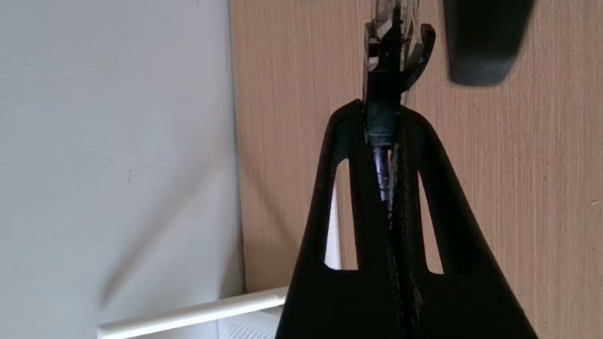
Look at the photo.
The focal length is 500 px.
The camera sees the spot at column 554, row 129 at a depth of 12 inches.
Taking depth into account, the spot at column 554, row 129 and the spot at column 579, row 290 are 4 inches apart.
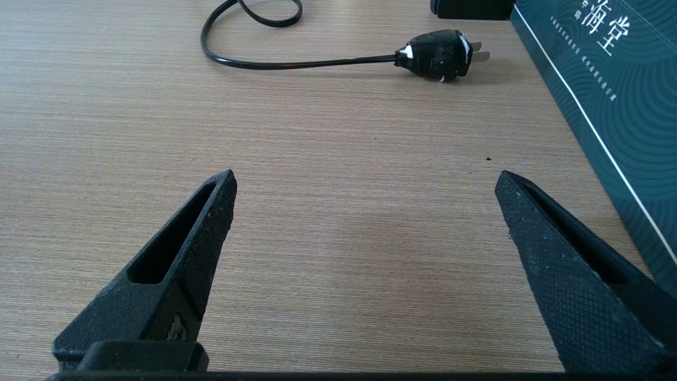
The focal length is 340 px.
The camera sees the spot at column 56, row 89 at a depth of 9 inches.
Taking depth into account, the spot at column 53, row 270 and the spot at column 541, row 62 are 12 inches apart.
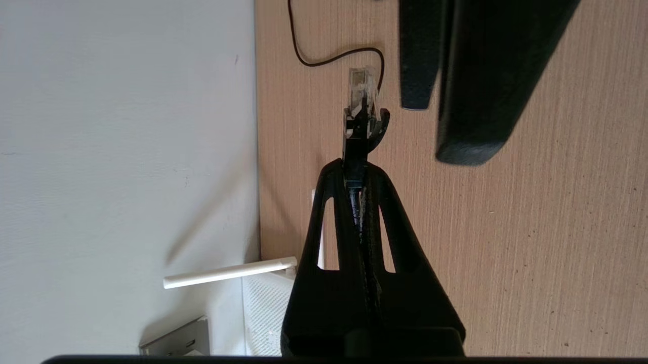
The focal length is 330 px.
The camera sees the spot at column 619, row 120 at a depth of 10 inches.
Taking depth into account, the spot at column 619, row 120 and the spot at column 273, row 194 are 15 inches apart.
